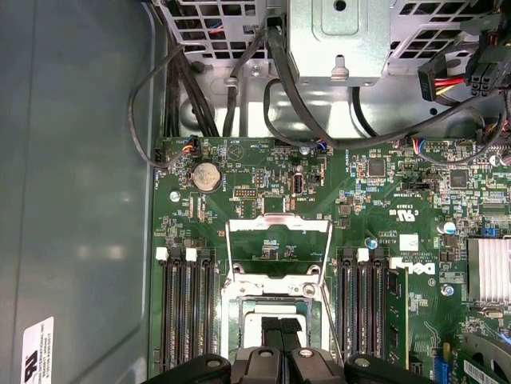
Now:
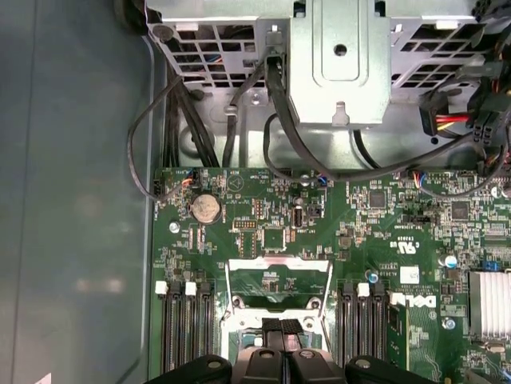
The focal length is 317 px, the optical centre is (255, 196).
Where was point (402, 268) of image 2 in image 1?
[401, 236]
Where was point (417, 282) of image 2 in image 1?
[416, 249]
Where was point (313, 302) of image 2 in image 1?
[313, 270]
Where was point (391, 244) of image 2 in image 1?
[390, 212]
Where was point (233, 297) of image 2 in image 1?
[234, 264]
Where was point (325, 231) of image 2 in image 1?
[325, 199]
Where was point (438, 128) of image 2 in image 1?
[437, 92]
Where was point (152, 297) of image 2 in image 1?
[152, 264]
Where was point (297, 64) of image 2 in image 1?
[297, 19]
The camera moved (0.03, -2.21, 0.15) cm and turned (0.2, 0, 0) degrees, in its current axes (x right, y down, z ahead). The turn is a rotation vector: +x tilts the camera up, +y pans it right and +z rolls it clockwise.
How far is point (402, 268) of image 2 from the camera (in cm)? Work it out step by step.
In image 1: (401, 236)
Lens distortion: small
Corrected for the turn = (401, 236) rotated by (-0.2, 0, 0) degrees = (401, 237)
Disparity in y = 237 − 268 = -31 px
Pixels from centre = 237 − 196 = 41 px
Depth = (focal length × move down − pixels from centre × move ahead) / disparity = (317 × (-2.21) − 41 × 0.15) / (-31) = (-700.57 − 6.15) / (-31) = -706.72 / (-31) = 22.8 cm
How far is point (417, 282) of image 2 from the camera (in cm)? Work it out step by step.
In image 1: (416, 249)
Lens distortion: small
Corrected for the turn = (416, 249) rotated by (-0.2, 0, 0) degrees = (416, 250)
Disparity in y = 250 − 282 = -32 px
Pixels from centre = 250 − 196 = 54 px
Depth = (focal length × move down − pixels from centre × move ahead) / disparity = (317 × (-2.21) − 54 × 0.15) / (-32) = (-700.57 − 8.1) / (-32) = -708.67 / (-32) = 22.1 cm
